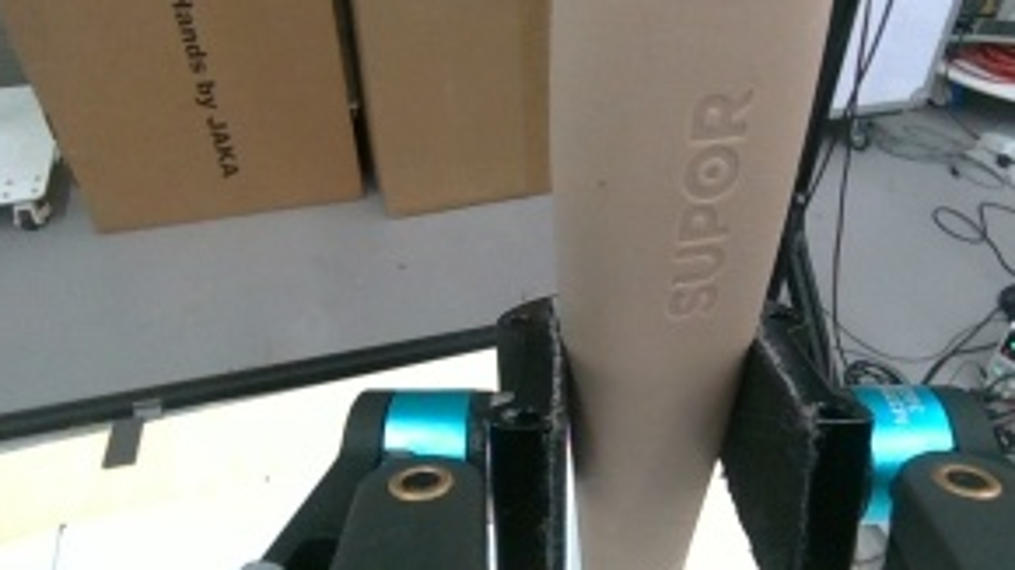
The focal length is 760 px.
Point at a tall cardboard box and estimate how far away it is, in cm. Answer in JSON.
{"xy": [166, 8], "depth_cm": 151.7}
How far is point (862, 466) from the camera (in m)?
0.077
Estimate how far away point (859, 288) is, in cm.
178.4
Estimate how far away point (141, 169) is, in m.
1.725
